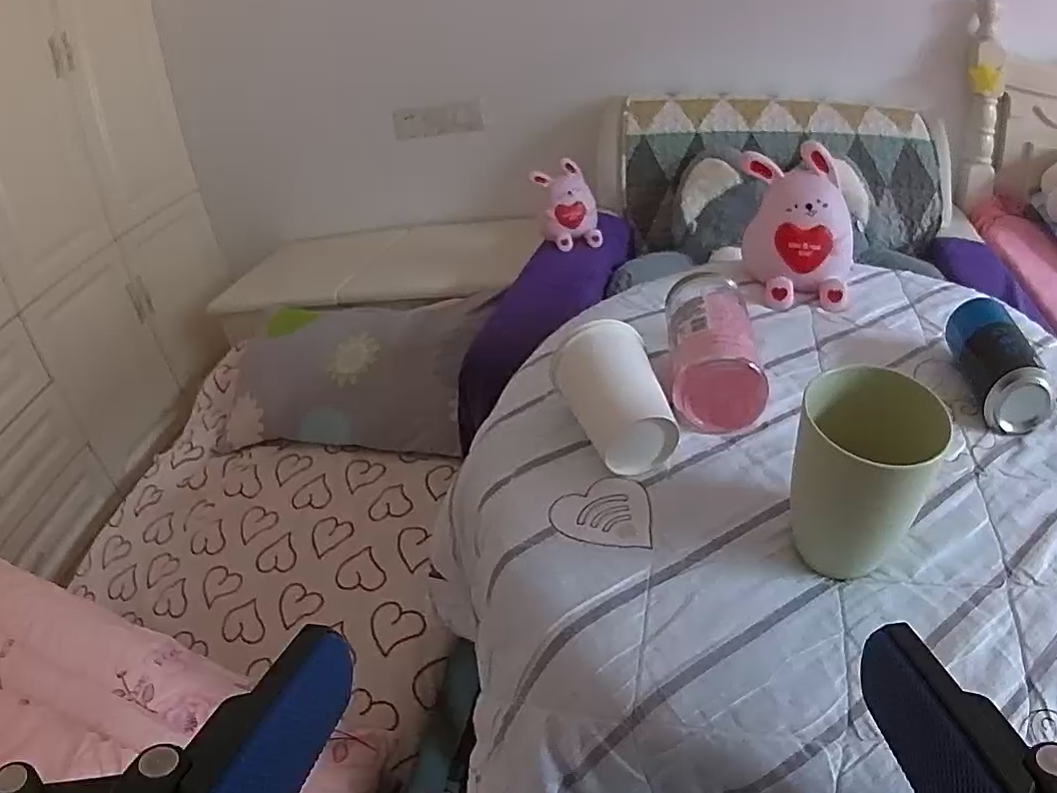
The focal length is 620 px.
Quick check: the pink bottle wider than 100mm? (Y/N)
N
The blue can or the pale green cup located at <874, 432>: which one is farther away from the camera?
blue can
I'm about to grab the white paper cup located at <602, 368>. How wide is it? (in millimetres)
59
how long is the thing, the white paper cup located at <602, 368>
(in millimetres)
108
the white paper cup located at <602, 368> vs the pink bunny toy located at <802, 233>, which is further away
pink bunny toy
